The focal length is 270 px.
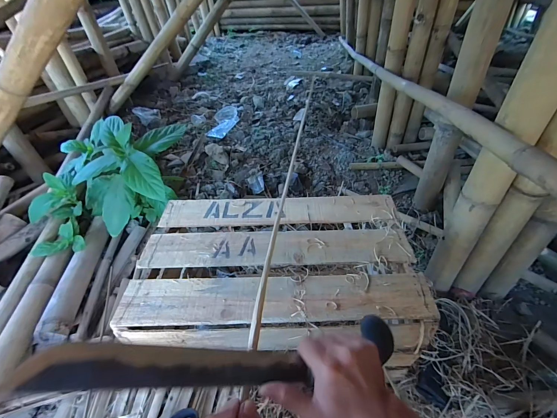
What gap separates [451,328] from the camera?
0.754 meters

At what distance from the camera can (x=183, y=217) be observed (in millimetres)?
686

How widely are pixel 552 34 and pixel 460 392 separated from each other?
27.86 inches

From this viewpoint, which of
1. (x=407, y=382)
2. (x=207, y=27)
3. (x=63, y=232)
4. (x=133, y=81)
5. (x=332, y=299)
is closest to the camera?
(x=332, y=299)

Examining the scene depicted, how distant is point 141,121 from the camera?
1.771 meters

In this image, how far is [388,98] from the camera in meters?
1.386

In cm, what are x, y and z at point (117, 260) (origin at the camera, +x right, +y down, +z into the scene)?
(-58.3, 18.8, 100.1)

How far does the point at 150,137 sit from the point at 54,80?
0.926 metres

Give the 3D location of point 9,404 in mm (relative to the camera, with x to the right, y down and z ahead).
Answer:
(-654, 476, 674)

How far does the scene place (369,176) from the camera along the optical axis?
1381 mm

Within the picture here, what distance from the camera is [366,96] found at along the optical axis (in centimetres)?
201.0

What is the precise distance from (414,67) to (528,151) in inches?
40.59

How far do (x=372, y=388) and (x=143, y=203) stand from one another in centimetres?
116.4

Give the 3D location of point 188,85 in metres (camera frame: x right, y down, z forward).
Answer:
(-0.749, -1.034, 2.309)

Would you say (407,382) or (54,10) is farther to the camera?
(407,382)

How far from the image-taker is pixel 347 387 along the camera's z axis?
27.5 centimetres

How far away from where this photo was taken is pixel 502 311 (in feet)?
2.661

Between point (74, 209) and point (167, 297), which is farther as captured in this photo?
point (74, 209)

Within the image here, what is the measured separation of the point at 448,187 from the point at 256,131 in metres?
1.127

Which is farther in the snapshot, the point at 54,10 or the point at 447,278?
the point at 447,278

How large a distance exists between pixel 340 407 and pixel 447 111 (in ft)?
2.205

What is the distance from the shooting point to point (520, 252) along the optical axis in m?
0.728

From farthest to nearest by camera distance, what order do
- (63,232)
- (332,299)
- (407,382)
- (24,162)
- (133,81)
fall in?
(133,81)
(24,162)
(63,232)
(407,382)
(332,299)
